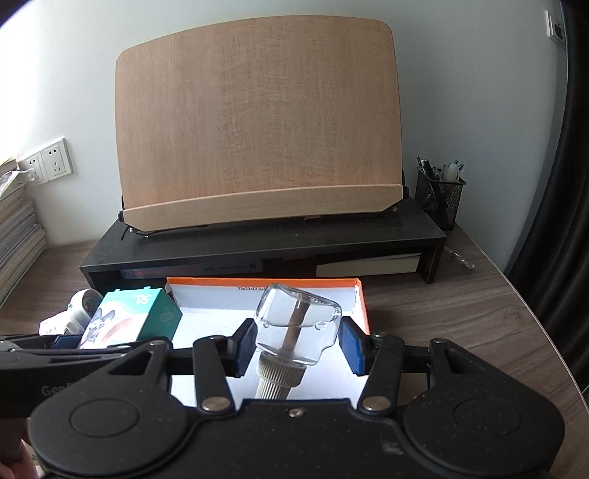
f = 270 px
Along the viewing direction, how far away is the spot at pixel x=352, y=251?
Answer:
~34.0 cm
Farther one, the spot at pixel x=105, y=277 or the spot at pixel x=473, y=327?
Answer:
the spot at pixel x=105, y=277
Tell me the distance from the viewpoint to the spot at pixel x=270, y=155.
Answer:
~32.6 cm
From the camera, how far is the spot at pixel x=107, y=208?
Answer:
~47.7 cm
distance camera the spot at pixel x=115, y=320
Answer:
~15.9 cm
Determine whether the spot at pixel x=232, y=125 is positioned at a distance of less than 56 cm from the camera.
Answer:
yep
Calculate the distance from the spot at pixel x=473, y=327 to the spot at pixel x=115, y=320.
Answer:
~37.2 cm
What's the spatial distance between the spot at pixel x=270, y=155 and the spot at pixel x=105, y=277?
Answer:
~30.0 cm
